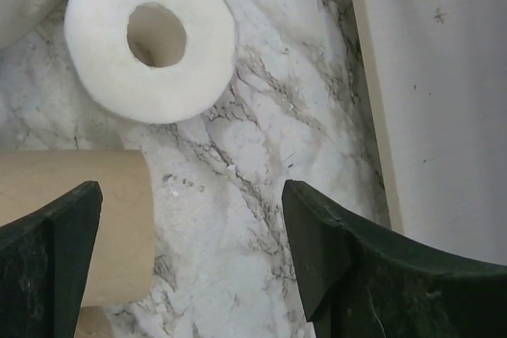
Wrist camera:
In a horizontally flipped copy of this photo, which side would the white roll at pixel column 150, row 28 be on compared with the tan roll at pixel column 19, row 181, left or right?
left
Shifting the gripper to the camera's right: is that moving closer to the tan roll at pixel column 19, row 181?
no
The white roll at pixel column 150, row 28 sits toward which compass direction, east or west, if this photo was taken with the camera level and looking south?
east
